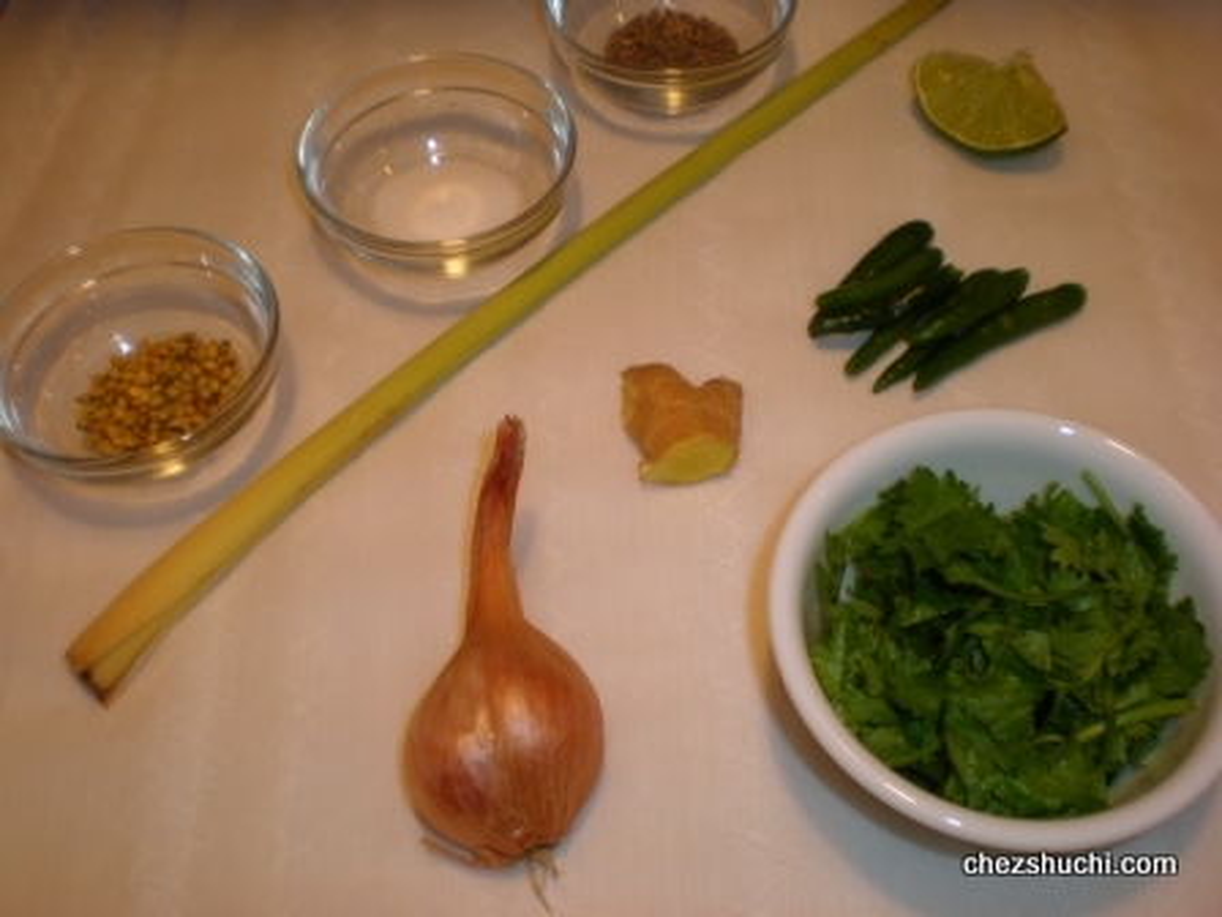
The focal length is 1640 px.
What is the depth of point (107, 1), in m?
0.49
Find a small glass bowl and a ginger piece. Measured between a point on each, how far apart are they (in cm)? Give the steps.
Small glass bowl: at (437, 162), depth ≈ 45.1 cm
Ginger piece: at (680, 424), depth ≈ 37.9 cm
Gap across the image ≈ 9.7 cm
Depth gap = 45.1 - 37.9 = 7.2 cm
Straight-line distance = sqrt(gap across the image^2 + depth gap^2) = sqrt(9.7^2 + 7.2^2) = 12.1 cm
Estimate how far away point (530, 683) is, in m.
0.34
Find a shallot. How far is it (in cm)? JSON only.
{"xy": [503, 708], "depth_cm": 33.5}
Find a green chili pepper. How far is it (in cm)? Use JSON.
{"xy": [999, 331], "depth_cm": 40.0}
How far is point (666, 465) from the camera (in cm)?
38.0
